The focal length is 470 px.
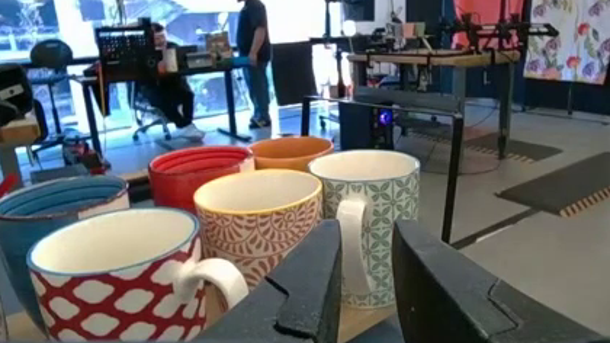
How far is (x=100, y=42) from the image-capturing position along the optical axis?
308.2cm

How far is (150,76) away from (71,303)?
3065mm

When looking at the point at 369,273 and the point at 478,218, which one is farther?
the point at 478,218

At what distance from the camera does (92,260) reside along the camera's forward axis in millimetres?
276

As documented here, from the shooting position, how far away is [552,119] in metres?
4.290

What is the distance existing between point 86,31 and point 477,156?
10.471ft

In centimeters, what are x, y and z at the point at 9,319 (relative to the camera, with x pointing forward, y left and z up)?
(34.9, 21.1, -10.6)

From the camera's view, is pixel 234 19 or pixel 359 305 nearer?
pixel 359 305

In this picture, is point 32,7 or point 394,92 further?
point 32,7

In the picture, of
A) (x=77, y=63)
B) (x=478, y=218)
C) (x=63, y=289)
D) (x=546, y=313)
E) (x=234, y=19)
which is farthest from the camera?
(x=234, y=19)

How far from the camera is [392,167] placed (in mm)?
345

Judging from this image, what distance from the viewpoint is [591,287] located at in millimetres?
1798

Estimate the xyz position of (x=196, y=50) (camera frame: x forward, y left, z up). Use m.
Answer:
(3.237, 0.730, 0.826)

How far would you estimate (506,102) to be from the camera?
10.875 ft

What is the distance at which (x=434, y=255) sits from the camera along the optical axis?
3.37 inches

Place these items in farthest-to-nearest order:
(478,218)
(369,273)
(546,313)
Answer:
(478,218), (369,273), (546,313)

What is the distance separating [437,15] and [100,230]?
394.8cm

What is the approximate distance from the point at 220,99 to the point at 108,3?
1167mm

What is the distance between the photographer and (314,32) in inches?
170.64

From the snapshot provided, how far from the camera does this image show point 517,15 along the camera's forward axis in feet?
11.738

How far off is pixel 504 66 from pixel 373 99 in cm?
102.9

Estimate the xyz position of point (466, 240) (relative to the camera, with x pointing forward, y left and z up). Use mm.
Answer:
(2221, -780, -331)

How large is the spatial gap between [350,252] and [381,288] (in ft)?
0.167
